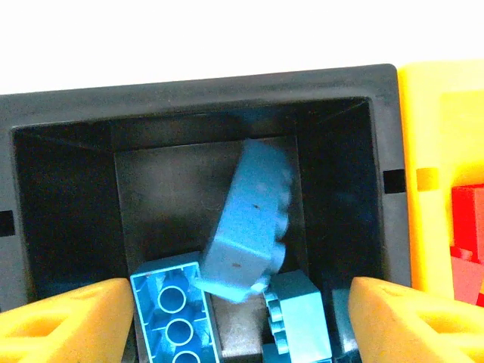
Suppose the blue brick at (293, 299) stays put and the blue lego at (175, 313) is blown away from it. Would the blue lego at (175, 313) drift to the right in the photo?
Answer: no
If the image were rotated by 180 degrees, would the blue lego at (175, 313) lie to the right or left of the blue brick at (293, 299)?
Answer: right
